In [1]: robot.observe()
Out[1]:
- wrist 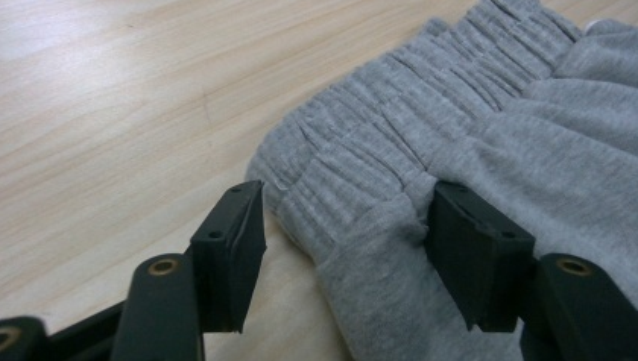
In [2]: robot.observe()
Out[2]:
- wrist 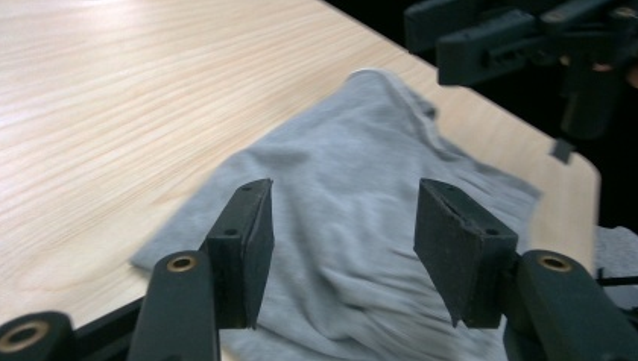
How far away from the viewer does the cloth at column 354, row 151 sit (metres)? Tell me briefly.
Depth: 0.279 meters.
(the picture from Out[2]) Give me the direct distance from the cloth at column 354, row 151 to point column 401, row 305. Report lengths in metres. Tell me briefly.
0.130 meters or so.
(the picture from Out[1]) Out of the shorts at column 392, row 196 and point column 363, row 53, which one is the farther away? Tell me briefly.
Point column 363, row 53 is farther.
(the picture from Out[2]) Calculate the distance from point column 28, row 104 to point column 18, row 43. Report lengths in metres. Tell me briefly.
Around 0.071 meters, point to point.
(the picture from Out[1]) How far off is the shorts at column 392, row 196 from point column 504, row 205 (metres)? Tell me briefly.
It comes to 0.051 meters.
